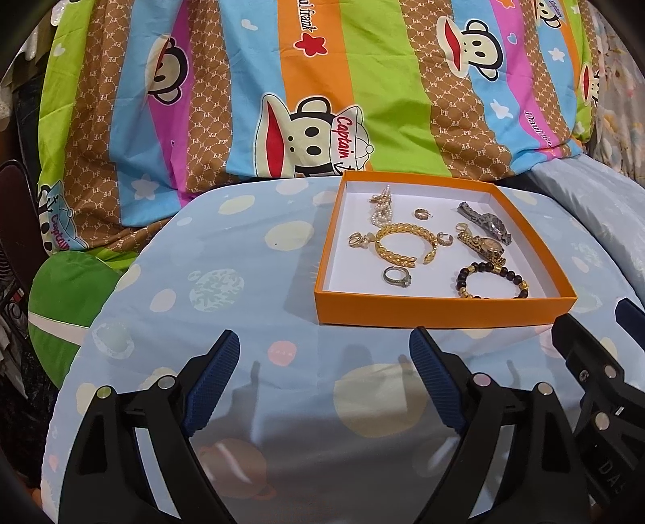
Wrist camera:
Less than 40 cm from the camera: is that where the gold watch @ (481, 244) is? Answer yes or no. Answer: Yes.
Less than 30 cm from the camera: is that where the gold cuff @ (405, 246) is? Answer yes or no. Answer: Yes.
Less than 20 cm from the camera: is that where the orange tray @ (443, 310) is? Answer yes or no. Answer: Yes.
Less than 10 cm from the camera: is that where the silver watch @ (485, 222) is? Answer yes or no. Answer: No.
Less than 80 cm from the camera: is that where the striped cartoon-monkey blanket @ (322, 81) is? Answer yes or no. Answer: Yes.
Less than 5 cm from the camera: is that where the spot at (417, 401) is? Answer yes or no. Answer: No.
